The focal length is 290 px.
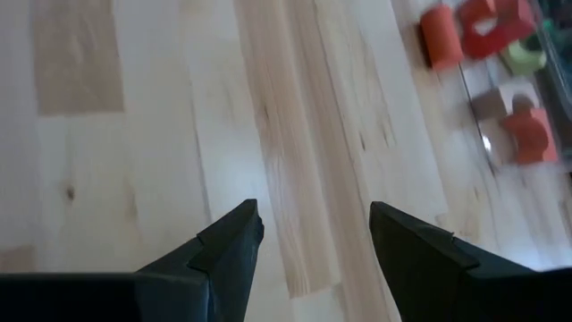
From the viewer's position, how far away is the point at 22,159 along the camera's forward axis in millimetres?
164

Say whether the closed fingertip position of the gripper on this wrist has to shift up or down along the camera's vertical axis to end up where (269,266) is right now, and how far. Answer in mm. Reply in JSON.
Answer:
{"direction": "down", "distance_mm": 53}

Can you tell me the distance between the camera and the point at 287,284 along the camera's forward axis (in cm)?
20.5

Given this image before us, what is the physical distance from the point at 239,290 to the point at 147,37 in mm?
196

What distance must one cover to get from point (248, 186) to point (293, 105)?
77 millimetres

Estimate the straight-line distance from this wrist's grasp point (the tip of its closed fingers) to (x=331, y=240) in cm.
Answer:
12.5

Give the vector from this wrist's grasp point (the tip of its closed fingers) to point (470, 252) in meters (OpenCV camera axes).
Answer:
(0.031, 0.002, -0.043)

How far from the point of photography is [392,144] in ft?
0.884

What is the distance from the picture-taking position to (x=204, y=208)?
0.641ft

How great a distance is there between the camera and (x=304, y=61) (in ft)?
0.827

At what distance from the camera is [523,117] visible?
314mm

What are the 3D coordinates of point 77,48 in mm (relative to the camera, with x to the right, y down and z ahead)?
(-138, -74, 187)

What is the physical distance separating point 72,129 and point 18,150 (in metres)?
0.029

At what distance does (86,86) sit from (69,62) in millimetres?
18

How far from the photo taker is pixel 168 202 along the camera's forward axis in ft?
0.616

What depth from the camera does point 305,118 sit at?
240 mm

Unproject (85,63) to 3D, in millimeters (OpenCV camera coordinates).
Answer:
(-132, -65, 187)

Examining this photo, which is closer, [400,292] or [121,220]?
[400,292]

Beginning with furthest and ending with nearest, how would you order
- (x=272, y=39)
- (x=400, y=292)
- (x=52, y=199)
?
(x=272, y=39)
(x=52, y=199)
(x=400, y=292)

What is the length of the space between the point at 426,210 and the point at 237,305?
0.234 metres

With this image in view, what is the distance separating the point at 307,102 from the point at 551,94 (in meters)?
0.357

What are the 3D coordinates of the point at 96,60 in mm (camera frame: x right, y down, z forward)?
(-127, -68, 190)

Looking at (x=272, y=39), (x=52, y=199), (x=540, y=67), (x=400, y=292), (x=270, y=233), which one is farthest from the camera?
(x=540, y=67)

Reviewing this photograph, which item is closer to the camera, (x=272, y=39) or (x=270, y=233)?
(x=270, y=233)

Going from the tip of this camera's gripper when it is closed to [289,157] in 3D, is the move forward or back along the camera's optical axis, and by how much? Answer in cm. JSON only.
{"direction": "forward", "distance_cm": 11.8}

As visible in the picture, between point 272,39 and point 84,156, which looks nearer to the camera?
point 84,156

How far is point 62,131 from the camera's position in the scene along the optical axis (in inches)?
6.84
